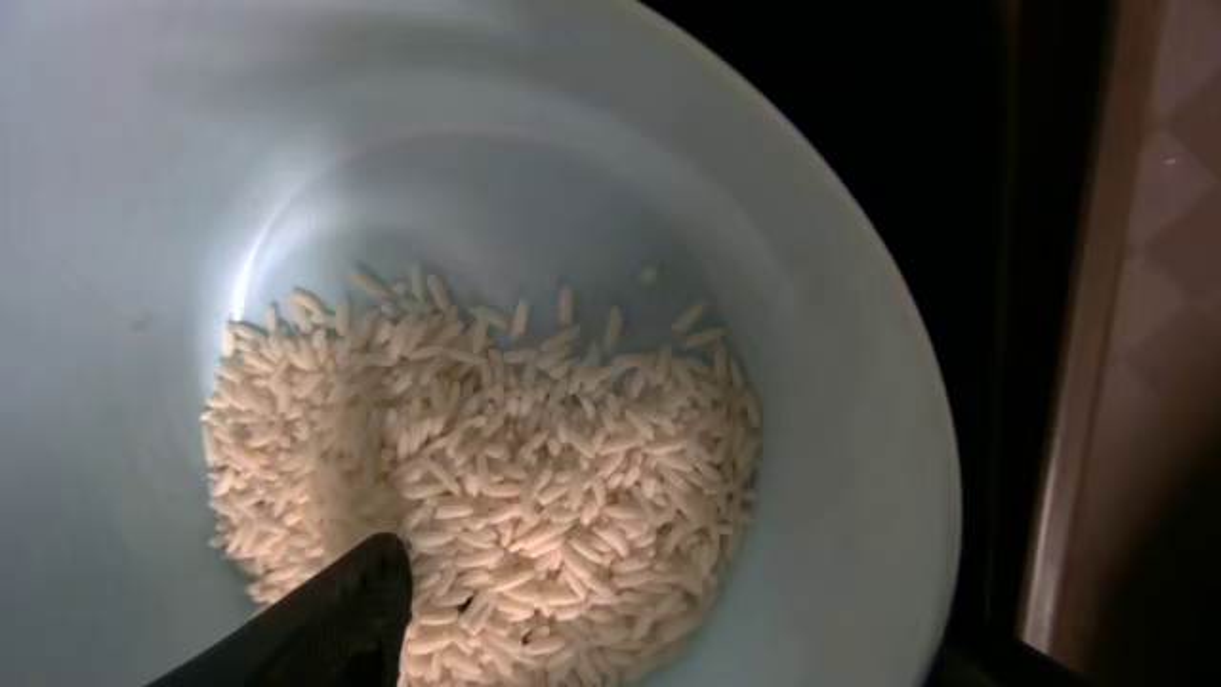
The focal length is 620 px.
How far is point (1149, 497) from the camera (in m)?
0.106
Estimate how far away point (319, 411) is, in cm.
9.9
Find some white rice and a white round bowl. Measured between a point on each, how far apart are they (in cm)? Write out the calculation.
White rice: pixel (554, 479), depth: about 9.6 cm
White round bowl: pixel (252, 144), depth: about 9.5 cm
Gap across the image: about 7.0 cm
Depth gap = 9.6 - 9.5 = 0.1 cm
Total distance = sqrt(gap across the image^2 + depth gap^2) = sqrt(7.0^2 + 0.1^2) = 7.0 cm
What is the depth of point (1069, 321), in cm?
9.6
